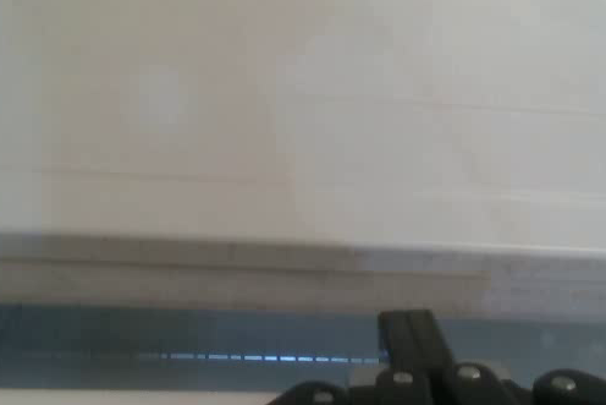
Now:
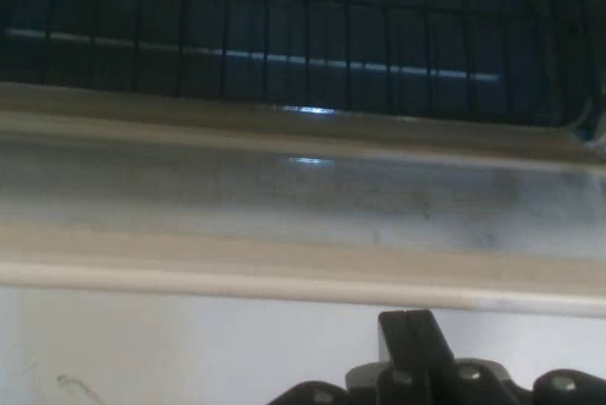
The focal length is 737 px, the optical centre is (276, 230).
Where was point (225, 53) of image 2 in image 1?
[206, 356]
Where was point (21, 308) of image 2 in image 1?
out of view
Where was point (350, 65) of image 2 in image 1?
[315, 360]
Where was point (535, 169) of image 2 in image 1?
out of view
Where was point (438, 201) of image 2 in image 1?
out of view
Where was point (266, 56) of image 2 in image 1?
[242, 357]
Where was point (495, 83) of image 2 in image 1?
hidden
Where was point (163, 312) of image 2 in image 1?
out of view
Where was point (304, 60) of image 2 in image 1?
[275, 358]
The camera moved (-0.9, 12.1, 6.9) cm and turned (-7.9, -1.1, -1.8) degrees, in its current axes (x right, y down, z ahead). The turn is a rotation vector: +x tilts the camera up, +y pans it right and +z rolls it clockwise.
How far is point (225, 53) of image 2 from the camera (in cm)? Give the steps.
Same point in image 1: (206, 356)
Lens distortion: small
Corrected for the turn = (206, 356) rotated by (7.9, 1.1, 1.8) degrees = (219, 251)
Parallax in y = 251 − 53 = 198 px
Pixels from centre = 251 − 230 = 21 px
Depth = (focal length × move down − pixels from centre × move ahead) ÷ parallax = (737 × 12.1 − 21 × 6.9) ÷ 198 = (8917.7 − 144.9) ÷ 198 = 8772.8 ÷ 198 = 44.3 cm
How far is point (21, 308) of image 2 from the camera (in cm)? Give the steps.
Same point in image 1: out of view, so can't triangulate
Depth by eye ≈ 38.9 cm
